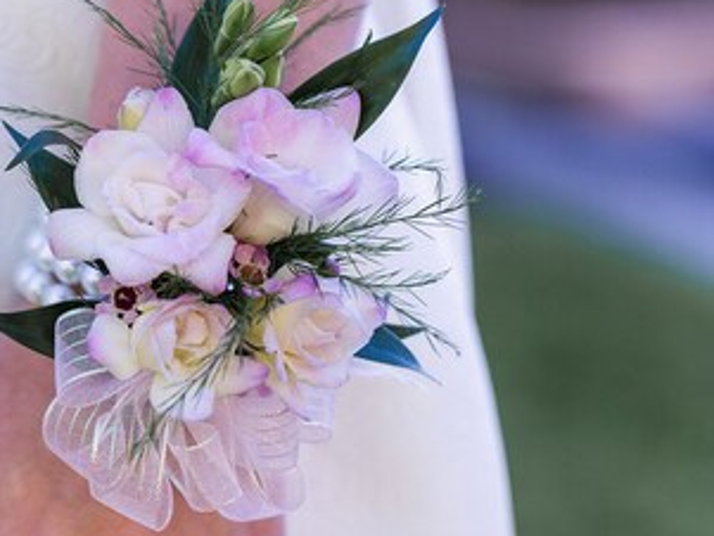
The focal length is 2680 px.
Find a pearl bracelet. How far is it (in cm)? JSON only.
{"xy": [53, 273], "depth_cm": 74.8}
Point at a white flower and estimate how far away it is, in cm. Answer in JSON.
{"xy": [150, 202], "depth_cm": 65.7}
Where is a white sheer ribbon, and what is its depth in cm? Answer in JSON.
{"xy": [188, 451], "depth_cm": 68.7}
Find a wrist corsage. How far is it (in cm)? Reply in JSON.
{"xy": [221, 257], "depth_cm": 65.6}
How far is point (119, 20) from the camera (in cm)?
74.4
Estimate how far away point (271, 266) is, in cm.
67.5
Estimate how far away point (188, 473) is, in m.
0.690
